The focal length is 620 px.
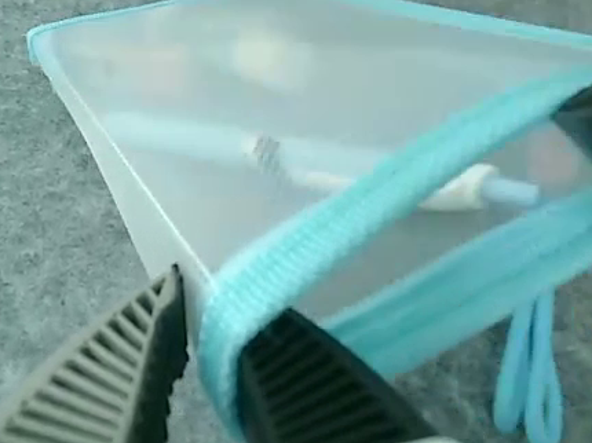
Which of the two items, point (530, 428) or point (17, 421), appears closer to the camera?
point (17, 421)

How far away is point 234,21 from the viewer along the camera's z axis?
260mm

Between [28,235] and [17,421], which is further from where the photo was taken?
[28,235]

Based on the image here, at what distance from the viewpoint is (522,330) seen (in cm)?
21.0

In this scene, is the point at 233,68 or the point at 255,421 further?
the point at 233,68

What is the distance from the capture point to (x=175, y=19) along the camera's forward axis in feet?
0.847

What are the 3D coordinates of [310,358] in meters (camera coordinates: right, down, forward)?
(0.002, 0.022, 0.100)

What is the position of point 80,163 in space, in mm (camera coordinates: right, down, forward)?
(-80, -22, 227)

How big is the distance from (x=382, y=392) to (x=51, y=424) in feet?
0.151

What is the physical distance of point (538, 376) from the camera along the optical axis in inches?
8.03

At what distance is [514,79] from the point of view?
0.250m

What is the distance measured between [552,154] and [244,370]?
6.76 inches

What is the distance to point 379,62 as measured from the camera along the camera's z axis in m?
0.253

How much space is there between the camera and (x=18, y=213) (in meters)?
0.216

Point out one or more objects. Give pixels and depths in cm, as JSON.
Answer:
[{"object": "pouch", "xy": [277, 130], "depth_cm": 23.3}]

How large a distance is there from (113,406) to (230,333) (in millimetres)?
23

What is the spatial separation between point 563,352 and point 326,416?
14.7cm

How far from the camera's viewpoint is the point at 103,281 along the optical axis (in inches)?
8.16
